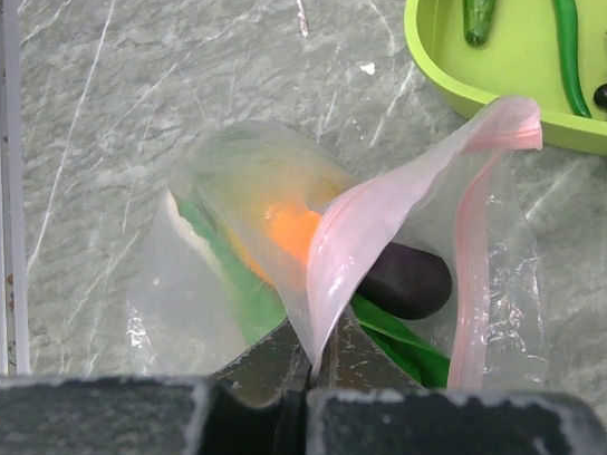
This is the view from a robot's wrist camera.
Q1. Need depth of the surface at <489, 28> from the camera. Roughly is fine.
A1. 38 centimetres.

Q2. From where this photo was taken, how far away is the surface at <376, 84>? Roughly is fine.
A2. 39 centimetres.

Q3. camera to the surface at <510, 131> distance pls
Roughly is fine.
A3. 14 centimetres.

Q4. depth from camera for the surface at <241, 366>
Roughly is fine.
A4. 9 centimetres.

